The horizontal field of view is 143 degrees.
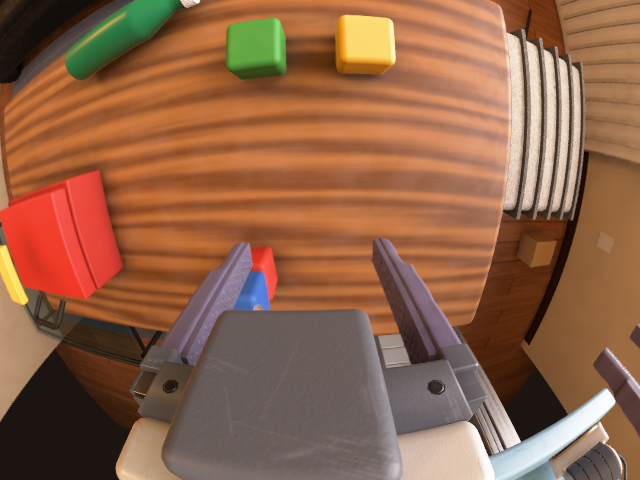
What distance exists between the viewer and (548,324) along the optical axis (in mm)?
1312

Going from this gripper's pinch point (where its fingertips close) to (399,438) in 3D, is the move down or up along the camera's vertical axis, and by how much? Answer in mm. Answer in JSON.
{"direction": "down", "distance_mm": 33}

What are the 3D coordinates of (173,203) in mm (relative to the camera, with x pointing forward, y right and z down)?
(328, -213, -53)

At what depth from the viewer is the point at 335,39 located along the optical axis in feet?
0.786

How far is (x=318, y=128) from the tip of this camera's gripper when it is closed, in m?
0.193

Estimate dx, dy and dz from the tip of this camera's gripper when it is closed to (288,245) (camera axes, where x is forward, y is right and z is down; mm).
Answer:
(187, -38, 0)

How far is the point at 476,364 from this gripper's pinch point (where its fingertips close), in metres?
0.122

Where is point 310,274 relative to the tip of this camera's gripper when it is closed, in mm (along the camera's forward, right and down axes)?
(206, -8, 43)

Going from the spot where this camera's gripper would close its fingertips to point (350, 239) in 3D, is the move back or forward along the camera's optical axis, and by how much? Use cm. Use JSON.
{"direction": "forward", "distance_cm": 18.5}

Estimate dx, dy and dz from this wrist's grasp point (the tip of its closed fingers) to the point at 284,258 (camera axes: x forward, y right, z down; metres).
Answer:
(0.195, -0.045, 0.018)

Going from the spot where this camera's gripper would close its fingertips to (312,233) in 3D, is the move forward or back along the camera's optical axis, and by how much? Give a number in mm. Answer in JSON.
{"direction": "forward", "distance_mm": 181}

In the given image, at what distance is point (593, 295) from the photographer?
914 millimetres

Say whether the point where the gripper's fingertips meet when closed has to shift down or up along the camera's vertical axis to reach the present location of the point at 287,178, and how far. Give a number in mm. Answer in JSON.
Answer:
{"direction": "up", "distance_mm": 87}

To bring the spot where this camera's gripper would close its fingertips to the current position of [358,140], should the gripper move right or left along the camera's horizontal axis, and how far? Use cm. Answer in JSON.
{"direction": "right", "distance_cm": 5.4}

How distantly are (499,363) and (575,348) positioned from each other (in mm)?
784

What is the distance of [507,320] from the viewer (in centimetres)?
146.7

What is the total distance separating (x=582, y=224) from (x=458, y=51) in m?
1.714

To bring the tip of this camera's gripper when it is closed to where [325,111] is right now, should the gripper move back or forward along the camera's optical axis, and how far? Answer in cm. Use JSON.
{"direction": "forward", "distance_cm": 11.8}

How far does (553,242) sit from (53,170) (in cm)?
204.6

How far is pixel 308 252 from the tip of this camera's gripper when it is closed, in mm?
192
